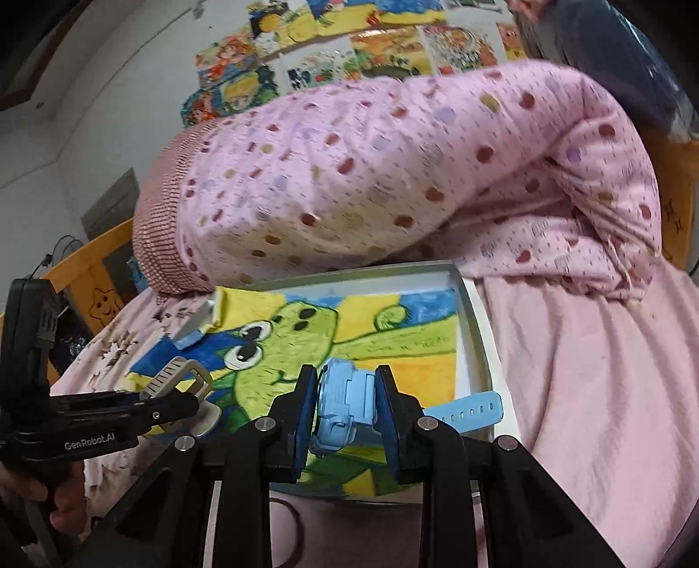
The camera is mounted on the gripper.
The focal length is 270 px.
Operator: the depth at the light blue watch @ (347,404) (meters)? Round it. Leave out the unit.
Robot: 0.11
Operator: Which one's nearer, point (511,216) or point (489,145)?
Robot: point (489,145)
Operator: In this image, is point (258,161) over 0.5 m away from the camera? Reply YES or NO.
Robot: NO
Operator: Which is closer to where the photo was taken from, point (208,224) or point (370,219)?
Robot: point (370,219)
